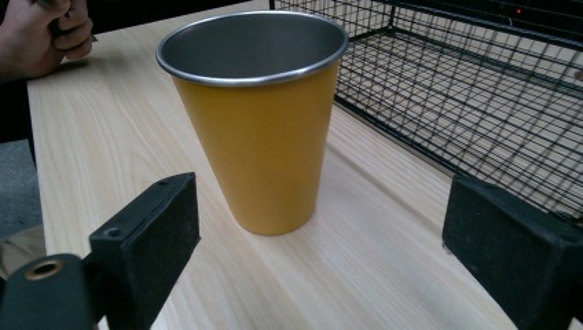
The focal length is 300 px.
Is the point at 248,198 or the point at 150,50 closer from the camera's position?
the point at 248,198

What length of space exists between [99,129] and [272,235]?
211 mm

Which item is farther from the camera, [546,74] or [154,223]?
[546,74]

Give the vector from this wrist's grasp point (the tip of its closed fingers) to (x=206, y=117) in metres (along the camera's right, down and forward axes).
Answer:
(-0.044, -0.026, 0.011)

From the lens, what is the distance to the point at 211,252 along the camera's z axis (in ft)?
0.601

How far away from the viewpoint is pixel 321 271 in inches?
6.75

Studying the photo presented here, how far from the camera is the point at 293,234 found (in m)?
0.191

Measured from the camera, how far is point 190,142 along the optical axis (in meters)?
0.265

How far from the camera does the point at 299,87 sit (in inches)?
4.53

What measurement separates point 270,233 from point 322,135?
7.4 centimetres

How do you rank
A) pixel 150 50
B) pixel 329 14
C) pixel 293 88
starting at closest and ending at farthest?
1. pixel 293 88
2. pixel 150 50
3. pixel 329 14

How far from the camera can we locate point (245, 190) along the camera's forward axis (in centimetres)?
15.7

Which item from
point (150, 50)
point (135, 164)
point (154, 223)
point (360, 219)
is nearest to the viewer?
point (154, 223)

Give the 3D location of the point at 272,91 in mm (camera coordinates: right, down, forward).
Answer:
(-7, -27, 111)

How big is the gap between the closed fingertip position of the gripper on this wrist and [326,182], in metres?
0.113

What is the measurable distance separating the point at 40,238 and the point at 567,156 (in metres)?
0.495

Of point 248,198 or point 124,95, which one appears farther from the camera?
point 124,95

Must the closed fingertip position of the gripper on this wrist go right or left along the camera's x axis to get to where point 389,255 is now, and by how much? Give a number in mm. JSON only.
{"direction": "right", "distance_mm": 50}

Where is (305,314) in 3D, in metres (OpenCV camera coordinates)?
(0.008, 0.078, 0.154)

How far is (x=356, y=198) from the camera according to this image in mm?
211

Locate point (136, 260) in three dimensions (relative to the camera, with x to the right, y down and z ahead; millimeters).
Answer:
(-32, 20, 62)

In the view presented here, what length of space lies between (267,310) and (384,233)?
0.085 metres

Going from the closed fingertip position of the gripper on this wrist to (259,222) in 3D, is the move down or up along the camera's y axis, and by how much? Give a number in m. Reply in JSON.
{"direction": "down", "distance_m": 0.028}

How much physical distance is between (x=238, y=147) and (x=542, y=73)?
0.376 m

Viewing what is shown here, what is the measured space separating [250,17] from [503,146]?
0.220 m

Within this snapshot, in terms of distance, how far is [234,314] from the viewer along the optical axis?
15.5 cm

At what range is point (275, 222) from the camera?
0.585 ft
